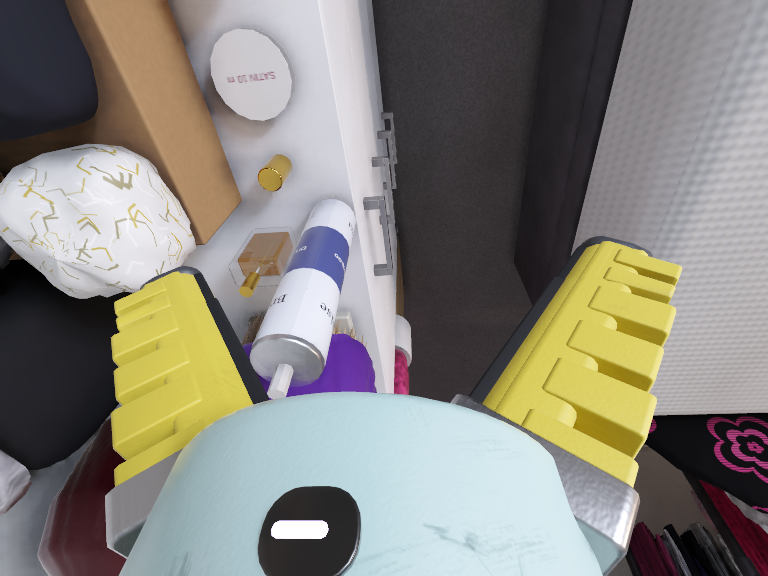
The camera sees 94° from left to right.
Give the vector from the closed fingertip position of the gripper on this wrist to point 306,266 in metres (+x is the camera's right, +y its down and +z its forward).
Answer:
(-0.065, -0.019, 0.181)

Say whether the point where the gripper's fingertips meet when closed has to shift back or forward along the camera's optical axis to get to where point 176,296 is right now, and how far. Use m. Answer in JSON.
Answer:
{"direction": "back", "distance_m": 0.019}

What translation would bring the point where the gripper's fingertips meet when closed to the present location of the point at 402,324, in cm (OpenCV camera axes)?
(5.0, 9.8, 85.7)

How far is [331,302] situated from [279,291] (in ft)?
0.136

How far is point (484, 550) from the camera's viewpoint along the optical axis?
34 mm

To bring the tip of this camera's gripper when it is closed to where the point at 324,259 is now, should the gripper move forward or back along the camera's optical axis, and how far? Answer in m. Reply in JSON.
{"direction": "forward", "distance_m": 0.194}

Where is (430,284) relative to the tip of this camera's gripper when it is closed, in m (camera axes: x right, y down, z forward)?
(0.196, -0.016, 1.399)

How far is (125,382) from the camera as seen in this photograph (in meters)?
0.075

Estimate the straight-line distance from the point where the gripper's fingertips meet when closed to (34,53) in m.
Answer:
0.249

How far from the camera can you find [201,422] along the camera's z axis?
0.214 ft

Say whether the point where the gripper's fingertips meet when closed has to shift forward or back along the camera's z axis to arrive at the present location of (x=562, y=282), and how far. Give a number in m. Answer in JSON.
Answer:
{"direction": "back", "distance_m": 0.029}

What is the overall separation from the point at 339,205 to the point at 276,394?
0.758 feet

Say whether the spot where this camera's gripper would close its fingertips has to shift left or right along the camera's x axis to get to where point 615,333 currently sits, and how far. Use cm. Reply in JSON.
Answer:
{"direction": "right", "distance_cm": 4.5}

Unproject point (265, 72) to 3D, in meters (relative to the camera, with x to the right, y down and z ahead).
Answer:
(-0.106, -0.192, 0.320)

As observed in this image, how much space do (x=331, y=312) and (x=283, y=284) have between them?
0.045 metres

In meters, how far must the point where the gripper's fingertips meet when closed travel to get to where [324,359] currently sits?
0.151

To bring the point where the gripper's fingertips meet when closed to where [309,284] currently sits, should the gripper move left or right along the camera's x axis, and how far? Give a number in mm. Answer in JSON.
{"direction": "left", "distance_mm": 59}

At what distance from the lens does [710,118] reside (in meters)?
0.453

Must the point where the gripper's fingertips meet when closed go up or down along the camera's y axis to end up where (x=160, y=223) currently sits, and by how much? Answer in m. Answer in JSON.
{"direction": "up", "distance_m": 0.050}

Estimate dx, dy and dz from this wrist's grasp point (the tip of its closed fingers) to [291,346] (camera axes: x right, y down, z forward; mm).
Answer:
(-61, 37, 117)
